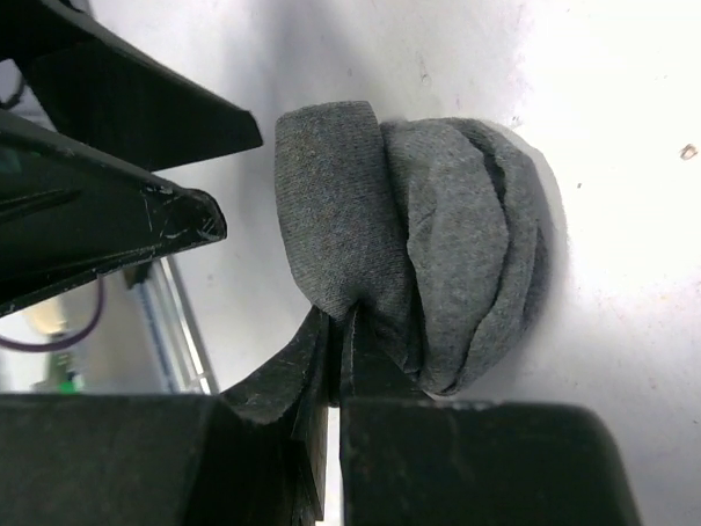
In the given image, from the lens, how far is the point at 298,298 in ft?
0.693

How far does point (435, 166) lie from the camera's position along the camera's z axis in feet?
0.382

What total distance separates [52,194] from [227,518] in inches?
4.13

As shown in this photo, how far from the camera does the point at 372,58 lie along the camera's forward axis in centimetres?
15.2

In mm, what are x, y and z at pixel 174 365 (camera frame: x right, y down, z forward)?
(-137, 80, 358)

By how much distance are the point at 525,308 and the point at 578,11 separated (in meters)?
0.074

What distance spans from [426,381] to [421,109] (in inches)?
3.26

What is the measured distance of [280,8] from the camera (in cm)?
18.7

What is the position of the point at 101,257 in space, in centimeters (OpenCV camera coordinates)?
(-6.8, -0.1, 12.4)

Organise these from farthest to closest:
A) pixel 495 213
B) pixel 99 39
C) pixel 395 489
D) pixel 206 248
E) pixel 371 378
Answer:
pixel 206 248 → pixel 99 39 → pixel 495 213 → pixel 371 378 → pixel 395 489

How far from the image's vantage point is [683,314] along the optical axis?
0.095 m

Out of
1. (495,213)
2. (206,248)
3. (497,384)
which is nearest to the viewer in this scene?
(495,213)

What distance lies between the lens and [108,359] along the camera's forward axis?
0.546 m

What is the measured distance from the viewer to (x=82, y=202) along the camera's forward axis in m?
0.115

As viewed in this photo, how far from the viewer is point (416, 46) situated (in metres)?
0.138

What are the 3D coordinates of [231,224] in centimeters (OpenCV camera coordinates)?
(-6.6, -2.1, 25.2)

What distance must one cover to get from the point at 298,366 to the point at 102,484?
61 mm

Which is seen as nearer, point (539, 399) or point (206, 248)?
point (539, 399)

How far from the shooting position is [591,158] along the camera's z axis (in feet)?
0.343

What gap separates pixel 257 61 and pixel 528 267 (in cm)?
15.8

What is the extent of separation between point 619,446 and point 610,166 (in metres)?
0.068

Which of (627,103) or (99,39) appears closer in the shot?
(627,103)

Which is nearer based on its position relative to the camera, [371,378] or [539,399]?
[371,378]
